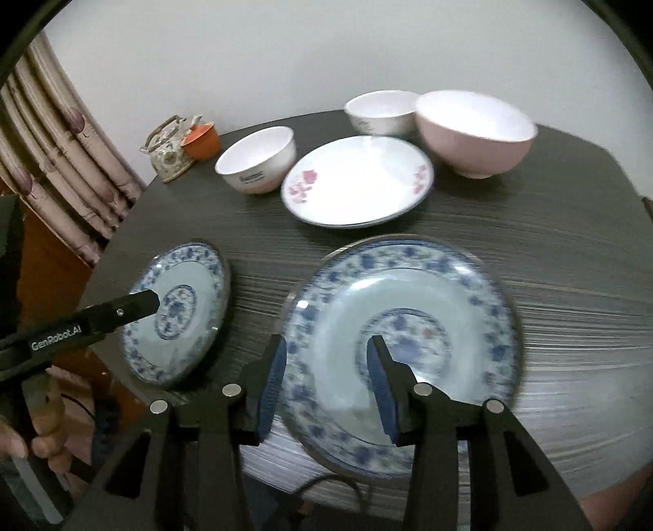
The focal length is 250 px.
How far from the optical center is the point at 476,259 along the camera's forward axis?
7.01 inches

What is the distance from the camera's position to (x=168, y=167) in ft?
1.484

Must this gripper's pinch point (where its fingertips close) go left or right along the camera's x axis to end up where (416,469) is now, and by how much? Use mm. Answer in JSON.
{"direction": "right", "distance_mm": 23}

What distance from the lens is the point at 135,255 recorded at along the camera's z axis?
1.198ft

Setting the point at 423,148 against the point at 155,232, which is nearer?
the point at 423,148

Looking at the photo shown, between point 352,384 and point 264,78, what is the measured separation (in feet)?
1.823

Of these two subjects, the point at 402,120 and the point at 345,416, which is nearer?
the point at 345,416

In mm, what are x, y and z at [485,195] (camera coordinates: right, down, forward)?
(180, -91, 235)

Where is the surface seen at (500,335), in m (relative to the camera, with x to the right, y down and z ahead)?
(0.125, 0.044, 0.147)

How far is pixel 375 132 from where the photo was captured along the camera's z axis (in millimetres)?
285

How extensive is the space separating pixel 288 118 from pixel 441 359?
537 mm

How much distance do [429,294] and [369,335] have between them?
57mm

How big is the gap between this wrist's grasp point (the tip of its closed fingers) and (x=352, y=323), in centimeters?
6.8

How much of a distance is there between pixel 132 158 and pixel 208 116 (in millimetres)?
481

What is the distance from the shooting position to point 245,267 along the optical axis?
0.269 metres

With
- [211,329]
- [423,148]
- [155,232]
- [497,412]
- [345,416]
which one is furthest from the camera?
[155,232]

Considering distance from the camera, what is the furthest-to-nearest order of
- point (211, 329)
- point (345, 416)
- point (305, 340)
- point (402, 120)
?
point (402, 120), point (211, 329), point (305, 340), point (345, 416)

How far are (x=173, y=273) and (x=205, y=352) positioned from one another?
136 millimetres

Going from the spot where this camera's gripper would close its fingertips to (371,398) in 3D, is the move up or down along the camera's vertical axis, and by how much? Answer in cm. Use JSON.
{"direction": "down", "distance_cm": 5.1}

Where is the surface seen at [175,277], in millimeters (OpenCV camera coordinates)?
(-192, 2, 276)

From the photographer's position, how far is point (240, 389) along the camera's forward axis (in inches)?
3.10

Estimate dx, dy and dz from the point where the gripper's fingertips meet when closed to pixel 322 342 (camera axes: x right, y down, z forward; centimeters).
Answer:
(-0.5, 1.6, 6.3)

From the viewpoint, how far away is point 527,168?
0.788 feet

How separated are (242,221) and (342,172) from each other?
5.65 inches

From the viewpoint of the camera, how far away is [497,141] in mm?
163

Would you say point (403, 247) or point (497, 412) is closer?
point (497, 412)

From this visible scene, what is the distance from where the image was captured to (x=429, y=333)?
174 mm
